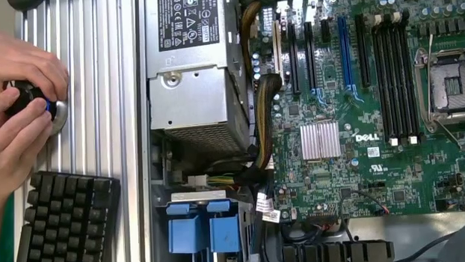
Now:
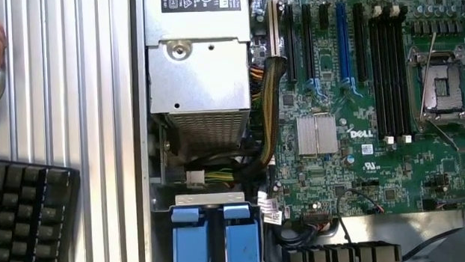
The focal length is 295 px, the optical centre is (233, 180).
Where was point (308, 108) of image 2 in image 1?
[313, 116]
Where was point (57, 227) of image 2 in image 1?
[101, 225]
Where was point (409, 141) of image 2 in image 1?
[414, 142]
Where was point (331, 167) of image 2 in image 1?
[337, 170]
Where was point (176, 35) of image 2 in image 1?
[169, 67]
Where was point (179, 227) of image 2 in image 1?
[173, 219]
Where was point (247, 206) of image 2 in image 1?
[227, 202]
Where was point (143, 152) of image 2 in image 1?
[143, 159]
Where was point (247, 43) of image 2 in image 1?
[225, 67]
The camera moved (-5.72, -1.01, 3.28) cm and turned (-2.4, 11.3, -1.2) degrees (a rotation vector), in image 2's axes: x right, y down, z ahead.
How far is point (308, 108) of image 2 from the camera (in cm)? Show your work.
Match in image 1: (313, 116)
Lens distortion: small
With the camera's turn undone = (313, 116) rotated by (2.4, -11.3, 1.2) degrees = (255, 106)
Parallax in x = 255 - 308 = -53 px
Pixels from centre = 255 - 233 = 22 px
Depth = (focal length * move right - pixels from centre * move ahead) / parallax = (295 * (-5.72) - 22 * 3.28) / (-53) = (-1687.4 - 72.16) / (-53) = -1759.56 / (-53) = 33.2 cm
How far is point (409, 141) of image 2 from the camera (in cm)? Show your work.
Match in image 1: (414, 142)
Lens distortion: small
With the camera's turn undone = (414, 142) rotated by (2.4, -11.3, 1.2) degrees = (343, 136)
Parallax in x = 343 - 409 = -66 px
Pixels from centre = 343 - 233 = 110 px
Depth = (focal length * move right - pixels from centre * move ahead) / parallax = (295 * (-5.72) - 110 * 3.28) / (-66) = (-1687.4 - 360.8) / (-66) = -2048.2 / (-66) = 31.0 cm
